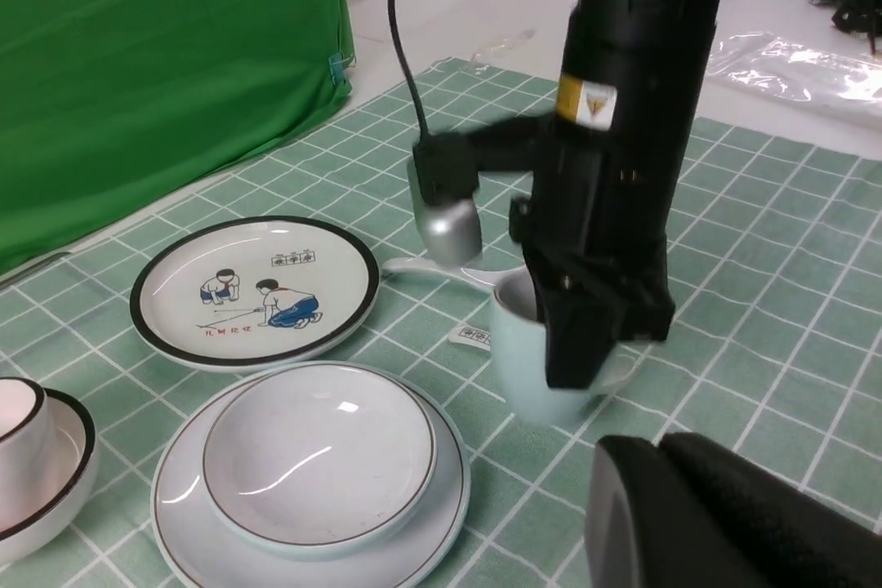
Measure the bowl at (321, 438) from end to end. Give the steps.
True size: about 12.4 cm
Edges: (202, 462), (434, 462)
Size in pixels = 434 - 202 = 232 px
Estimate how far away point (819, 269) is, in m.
0.581
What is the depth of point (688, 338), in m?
0.527
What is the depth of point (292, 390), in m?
0.446
